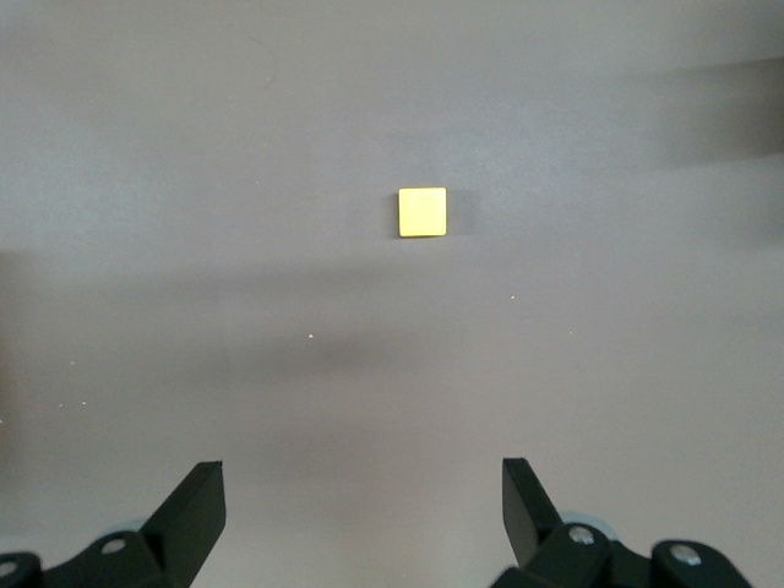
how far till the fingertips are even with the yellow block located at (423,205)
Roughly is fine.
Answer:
Approximately 35cm.
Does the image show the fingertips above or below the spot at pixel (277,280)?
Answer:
In the image, the fingertips are below the spot at pixel (277,280).
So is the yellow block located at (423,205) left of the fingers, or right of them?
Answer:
Right, judging by the image.
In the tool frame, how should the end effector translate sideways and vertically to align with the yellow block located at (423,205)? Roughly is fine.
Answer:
The gripper should go 4cm right and 12cm up.
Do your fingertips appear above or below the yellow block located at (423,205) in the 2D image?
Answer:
The fingertips appear below the yellow block located at (423,205) in the 2D image.
